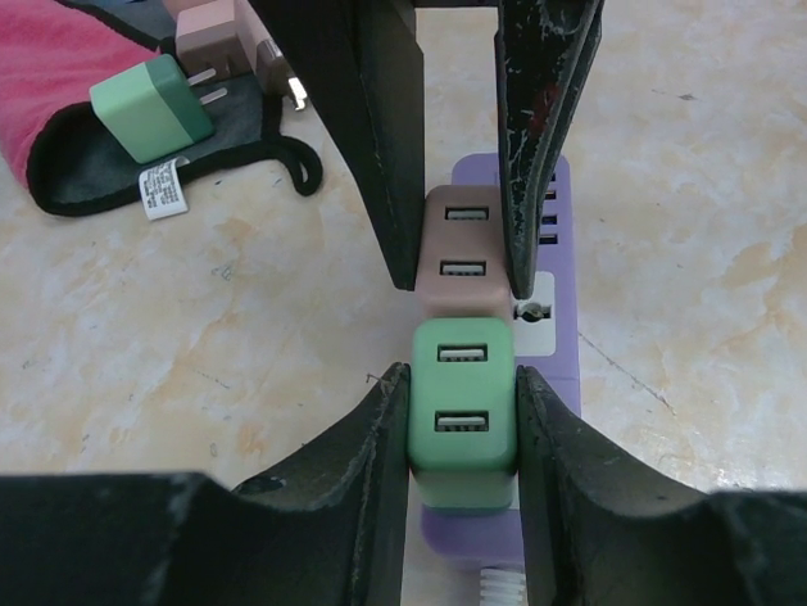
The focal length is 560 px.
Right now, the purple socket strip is 46 mm from the gripper tips.
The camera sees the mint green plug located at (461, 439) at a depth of 125 mm.
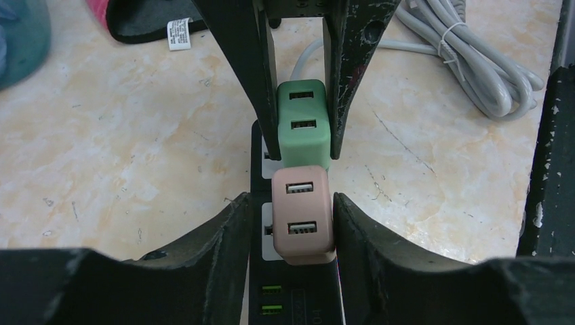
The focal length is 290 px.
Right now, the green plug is 34 mm from the gripper tips.
